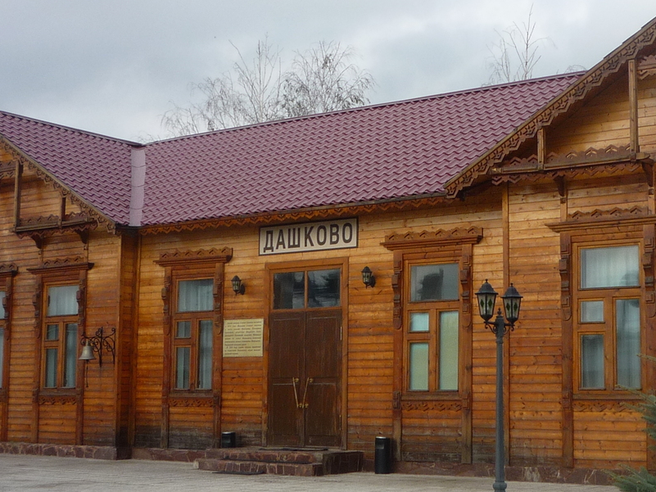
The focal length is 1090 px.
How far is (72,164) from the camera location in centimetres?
2360

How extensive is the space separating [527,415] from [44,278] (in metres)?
11.4

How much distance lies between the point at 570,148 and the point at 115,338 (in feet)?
32.8

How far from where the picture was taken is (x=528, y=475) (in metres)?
15.8

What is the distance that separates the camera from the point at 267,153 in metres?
22.6

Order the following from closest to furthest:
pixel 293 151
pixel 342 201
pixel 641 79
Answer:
pixel 641 79 < pixel 342 201 < pixel 293 151

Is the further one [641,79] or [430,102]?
[430,102]

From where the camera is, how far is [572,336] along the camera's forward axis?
51.0 ft

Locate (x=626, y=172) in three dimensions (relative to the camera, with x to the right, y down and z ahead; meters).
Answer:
(4.25, -1.05, 15.20)

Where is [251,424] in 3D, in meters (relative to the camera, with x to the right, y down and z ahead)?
(-1.37, 3.22, 19.83)

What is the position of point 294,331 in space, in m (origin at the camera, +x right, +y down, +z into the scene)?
(-0.58, 1.50, 19.29)

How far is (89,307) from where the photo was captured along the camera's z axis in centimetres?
2203

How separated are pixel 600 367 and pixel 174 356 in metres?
9.00

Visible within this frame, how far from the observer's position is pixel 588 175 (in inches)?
610

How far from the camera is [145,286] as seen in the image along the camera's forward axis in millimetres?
21758

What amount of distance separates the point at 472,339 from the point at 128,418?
25.8 feet

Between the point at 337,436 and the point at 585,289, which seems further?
the point at 337,436

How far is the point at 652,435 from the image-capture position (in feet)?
23.2

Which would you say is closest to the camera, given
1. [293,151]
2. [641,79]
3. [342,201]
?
[641,79]

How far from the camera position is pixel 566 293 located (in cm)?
1563

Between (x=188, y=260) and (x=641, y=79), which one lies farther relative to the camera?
(x=188, y=260)

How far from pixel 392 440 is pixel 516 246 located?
3.88 m

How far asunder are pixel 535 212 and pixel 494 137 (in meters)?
2.77
